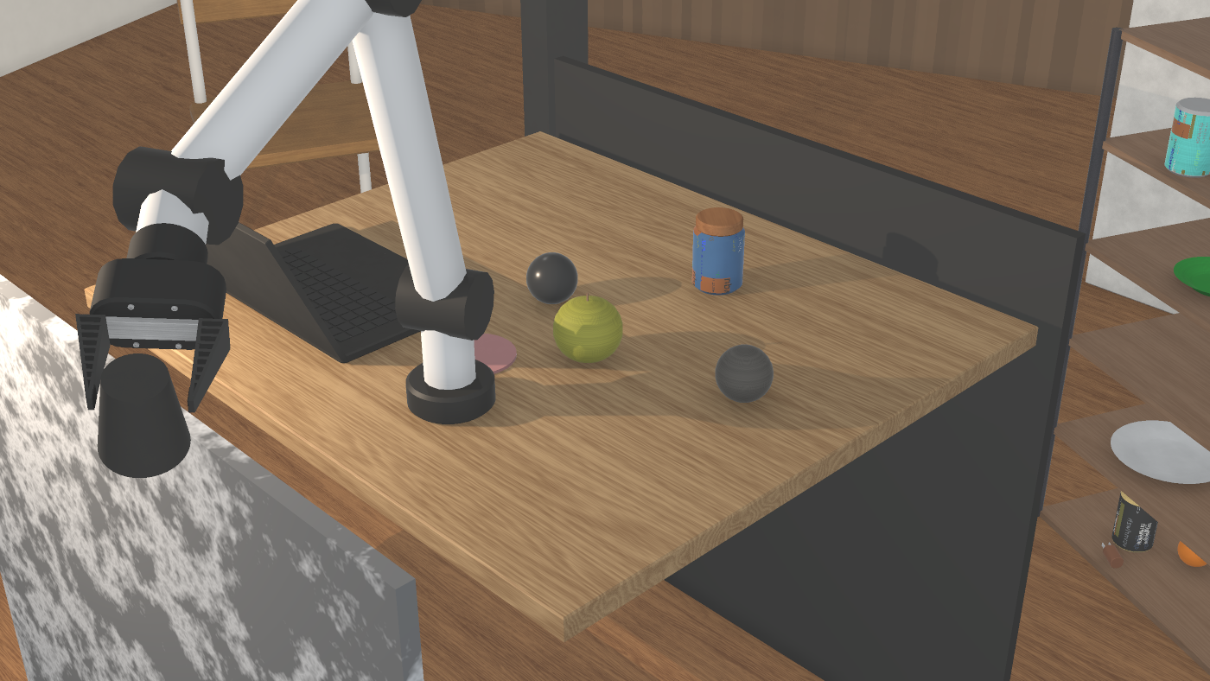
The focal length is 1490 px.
> What's the depth of the ball at (744, 373) in this frame?
1.68 m.
> What's the depth of the laptop at (329, 279) in this frame?
1.97 m.
> What's the depth of the jar at (718, 251) in this frame?
1.91 m.
